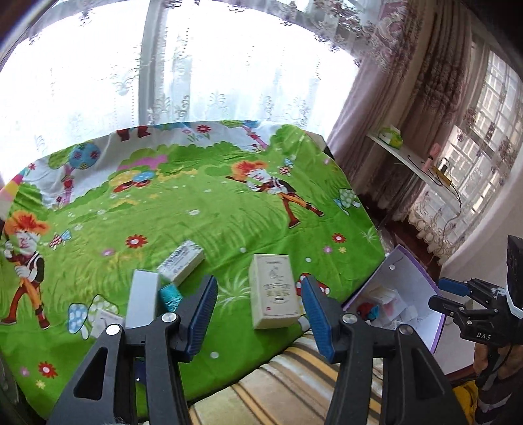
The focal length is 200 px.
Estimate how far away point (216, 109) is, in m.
0.615
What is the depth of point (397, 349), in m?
0.053
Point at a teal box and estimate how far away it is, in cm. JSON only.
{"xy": [170, 296], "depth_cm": 23.0}
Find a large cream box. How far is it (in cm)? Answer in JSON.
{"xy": [273, 291], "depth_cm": 24.8}
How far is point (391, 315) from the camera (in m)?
0.377
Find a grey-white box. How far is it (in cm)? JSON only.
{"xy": [142, 299], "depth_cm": 20.6}
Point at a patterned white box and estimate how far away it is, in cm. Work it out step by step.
Location: (181, 261)
Edge pixels: (171, 253), (191, 272)
Apparent size = √((191 - 171)² + (272 - 253)²) = 28 px
Real size ≈ 4.1 cm
Depth = focal length · real size / apparent size = 200 · 4.1 / 28 = 29.3 cm
